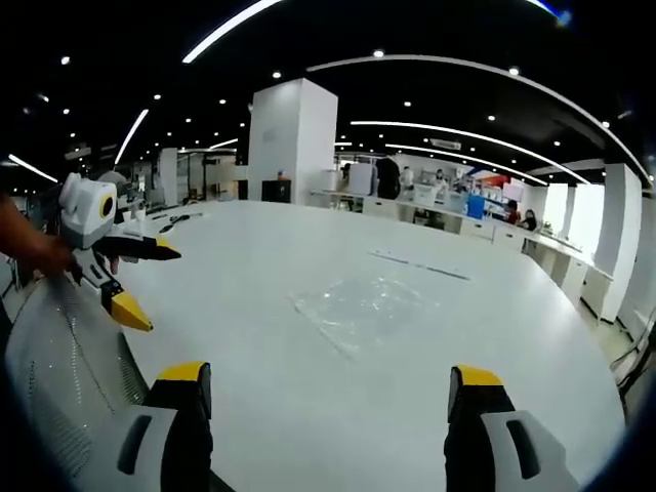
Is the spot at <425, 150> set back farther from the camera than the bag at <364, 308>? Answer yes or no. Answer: Yes.
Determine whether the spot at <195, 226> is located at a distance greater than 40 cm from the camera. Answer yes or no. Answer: Yes.
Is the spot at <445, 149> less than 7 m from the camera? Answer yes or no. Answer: Yes.
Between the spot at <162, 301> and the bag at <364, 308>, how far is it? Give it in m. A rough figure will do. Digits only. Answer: 0.37
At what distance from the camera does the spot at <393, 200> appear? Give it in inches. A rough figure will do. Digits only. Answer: 90
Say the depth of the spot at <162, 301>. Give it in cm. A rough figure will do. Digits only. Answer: 31
